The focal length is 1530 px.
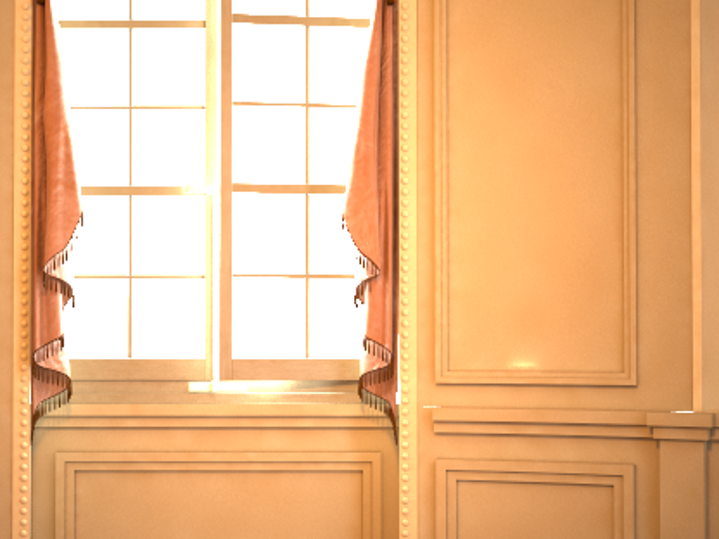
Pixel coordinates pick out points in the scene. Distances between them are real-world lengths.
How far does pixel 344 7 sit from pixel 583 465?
6.20 ft

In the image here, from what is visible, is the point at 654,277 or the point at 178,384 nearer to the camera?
the point at 654,277

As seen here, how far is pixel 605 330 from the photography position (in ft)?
17.2

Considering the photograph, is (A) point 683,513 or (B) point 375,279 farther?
(B) point 375,279

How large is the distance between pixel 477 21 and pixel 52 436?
7.09ft

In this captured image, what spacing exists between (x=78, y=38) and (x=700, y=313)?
97.1 inches

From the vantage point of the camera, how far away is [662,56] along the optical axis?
204 inches

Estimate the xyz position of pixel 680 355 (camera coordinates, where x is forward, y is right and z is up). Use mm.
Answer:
(5129, 1062, -285)

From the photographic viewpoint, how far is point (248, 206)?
5593mm

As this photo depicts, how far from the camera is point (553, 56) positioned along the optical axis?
5.33m

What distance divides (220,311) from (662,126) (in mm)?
1682

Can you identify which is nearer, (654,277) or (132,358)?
(654,277)

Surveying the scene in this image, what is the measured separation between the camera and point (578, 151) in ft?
17.4

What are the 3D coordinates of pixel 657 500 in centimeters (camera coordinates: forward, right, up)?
(515, 99, -77)

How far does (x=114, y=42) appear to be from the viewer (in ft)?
18.7

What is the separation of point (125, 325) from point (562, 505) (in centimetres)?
172

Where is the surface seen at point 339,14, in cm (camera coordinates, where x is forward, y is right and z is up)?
(569, -8, 94)

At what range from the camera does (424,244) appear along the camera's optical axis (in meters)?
5.42

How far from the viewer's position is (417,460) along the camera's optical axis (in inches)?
212

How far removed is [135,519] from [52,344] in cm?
77

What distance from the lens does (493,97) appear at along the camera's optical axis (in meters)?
5.38
